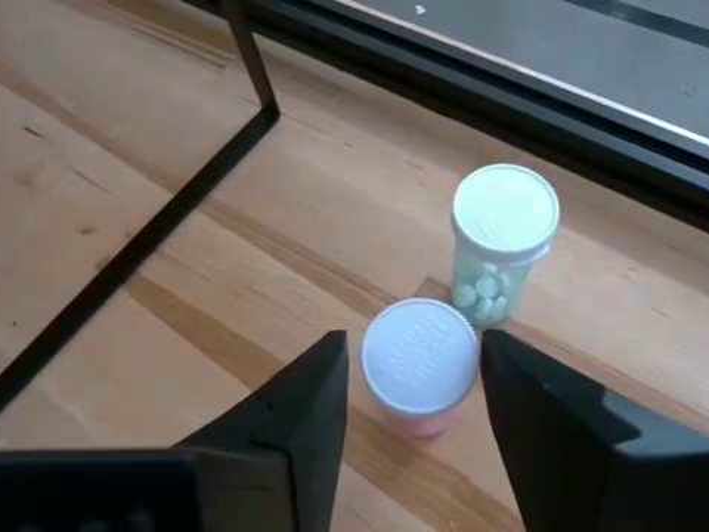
Q1. In a NumPy image array indexed as img[row, col] with row 0 at the top, is the row index of the pale green bottle seen at (499, 243) smaller than that of the pink bottle seen at (420, 387)?
A1. yes

Q2. If this photo were cropped to just its right half, would most of the pale green bottle seen at (499, 243) survive the crop?
A2. yes

